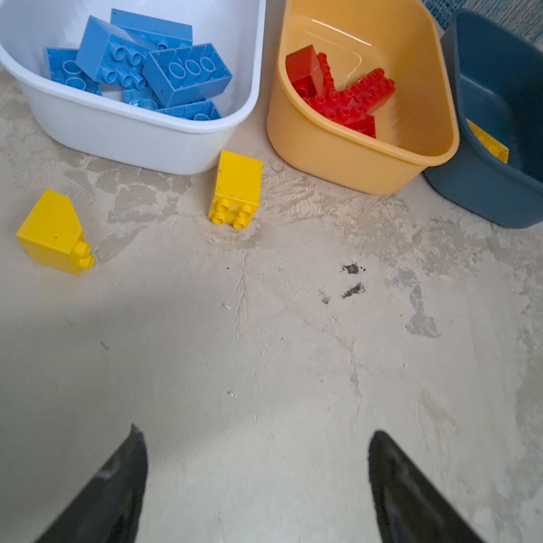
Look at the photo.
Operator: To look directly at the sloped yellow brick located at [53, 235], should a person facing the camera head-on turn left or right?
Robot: right
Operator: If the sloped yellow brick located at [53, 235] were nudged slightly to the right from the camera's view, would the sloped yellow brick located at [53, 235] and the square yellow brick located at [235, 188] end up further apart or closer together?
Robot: closer together
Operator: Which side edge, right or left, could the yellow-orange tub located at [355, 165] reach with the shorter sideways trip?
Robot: right
